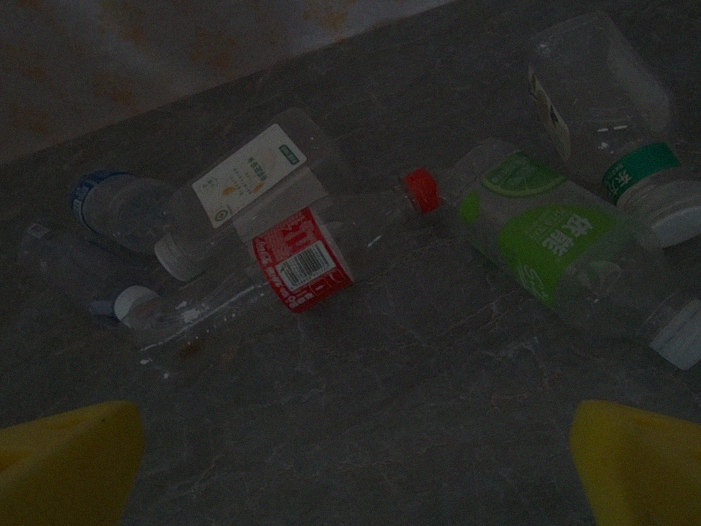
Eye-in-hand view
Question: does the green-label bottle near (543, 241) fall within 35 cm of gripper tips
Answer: yep

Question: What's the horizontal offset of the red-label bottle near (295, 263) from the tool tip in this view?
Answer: left 3.7 cm

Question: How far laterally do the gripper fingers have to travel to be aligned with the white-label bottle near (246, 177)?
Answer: left 8.5 cm

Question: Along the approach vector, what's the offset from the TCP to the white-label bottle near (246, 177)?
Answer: 26.1 cm

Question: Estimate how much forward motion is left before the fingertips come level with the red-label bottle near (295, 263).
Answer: 17.3 cm

